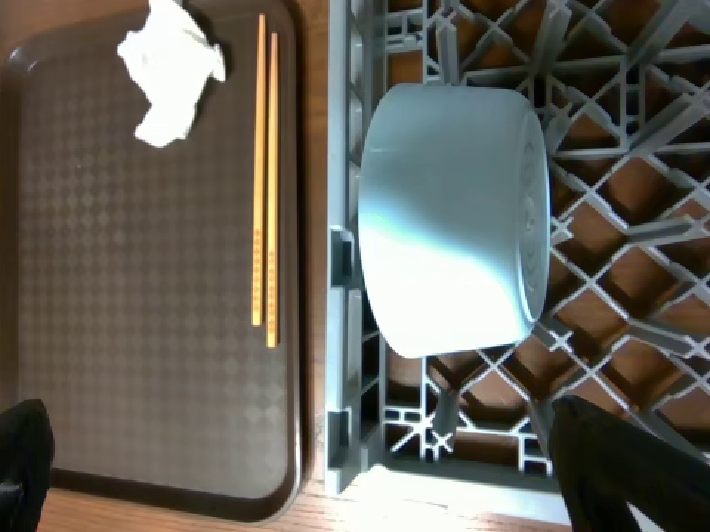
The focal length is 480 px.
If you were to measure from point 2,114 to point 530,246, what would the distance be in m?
0.492

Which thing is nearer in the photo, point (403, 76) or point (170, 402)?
point (403, 76)

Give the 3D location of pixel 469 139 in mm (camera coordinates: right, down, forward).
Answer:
(38, -42, 164)

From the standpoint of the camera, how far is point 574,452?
0.082m

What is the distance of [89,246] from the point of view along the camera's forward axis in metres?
0.402

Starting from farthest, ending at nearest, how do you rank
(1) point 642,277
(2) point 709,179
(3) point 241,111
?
1. (3) point 241,111
2. (1) point 642,277
3. (2) point 709,179

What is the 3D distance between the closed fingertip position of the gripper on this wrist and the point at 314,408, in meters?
0.268

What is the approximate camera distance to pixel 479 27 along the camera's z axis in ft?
1.058

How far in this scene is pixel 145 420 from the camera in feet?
1.267

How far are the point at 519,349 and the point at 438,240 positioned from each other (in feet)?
0.628

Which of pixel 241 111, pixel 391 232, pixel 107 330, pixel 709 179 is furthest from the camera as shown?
pixel 107 330

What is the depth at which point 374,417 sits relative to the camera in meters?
0.326

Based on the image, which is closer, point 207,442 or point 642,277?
point 642,277

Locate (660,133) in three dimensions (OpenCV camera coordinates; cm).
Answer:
(16.0, -7.0, 26.9)

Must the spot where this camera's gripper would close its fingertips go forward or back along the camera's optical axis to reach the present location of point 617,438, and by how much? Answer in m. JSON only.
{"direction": "back", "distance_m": 0.022}

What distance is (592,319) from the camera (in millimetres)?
311

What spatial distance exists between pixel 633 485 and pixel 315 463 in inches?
12.47

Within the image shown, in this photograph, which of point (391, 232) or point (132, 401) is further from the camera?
point (132, 401)

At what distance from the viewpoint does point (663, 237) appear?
252 mm

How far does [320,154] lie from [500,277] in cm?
22.3

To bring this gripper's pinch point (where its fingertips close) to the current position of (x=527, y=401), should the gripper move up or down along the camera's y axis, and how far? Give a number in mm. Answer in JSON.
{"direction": "down", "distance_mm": 51}

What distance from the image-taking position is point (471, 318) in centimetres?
17.3

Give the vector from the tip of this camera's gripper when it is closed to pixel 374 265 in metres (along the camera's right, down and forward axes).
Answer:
(0.016, -0.035, 0.072)

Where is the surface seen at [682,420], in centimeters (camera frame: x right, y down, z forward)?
(19.1, 9.1, 30.0)

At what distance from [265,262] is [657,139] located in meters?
0.256

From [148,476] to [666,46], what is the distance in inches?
18.73

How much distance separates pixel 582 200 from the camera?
0.990 feet
